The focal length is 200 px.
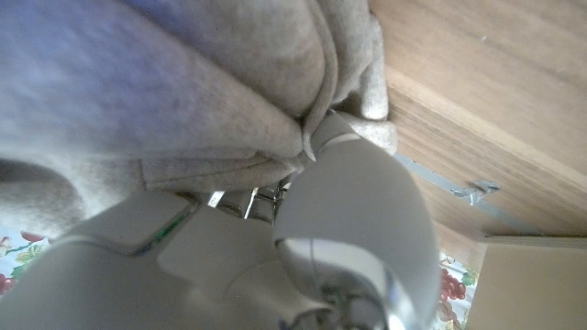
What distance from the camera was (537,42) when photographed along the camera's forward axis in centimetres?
8.4
